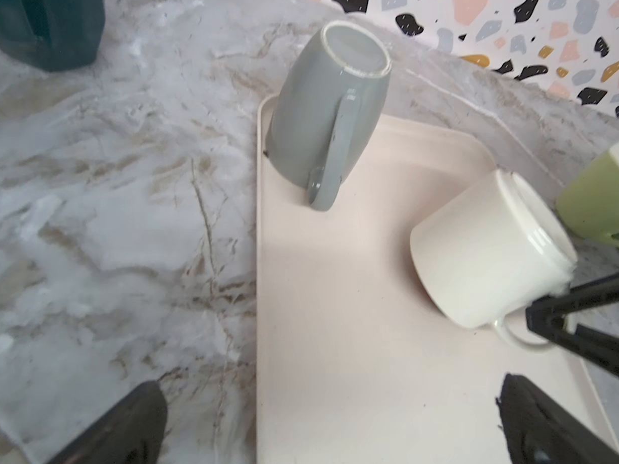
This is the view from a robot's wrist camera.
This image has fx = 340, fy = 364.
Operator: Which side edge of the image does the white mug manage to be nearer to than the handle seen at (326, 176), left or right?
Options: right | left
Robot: right
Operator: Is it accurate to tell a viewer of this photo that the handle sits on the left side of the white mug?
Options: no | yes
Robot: yes
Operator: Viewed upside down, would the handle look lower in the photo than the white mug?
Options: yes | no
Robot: yes
